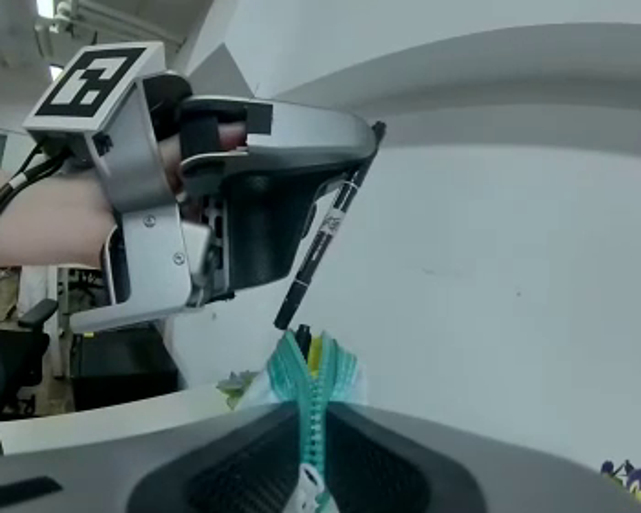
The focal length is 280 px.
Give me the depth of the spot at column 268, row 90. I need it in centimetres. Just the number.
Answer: 82.4
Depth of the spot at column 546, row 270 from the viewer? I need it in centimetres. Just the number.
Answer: 42.0
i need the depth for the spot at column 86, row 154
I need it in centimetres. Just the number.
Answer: 10.4
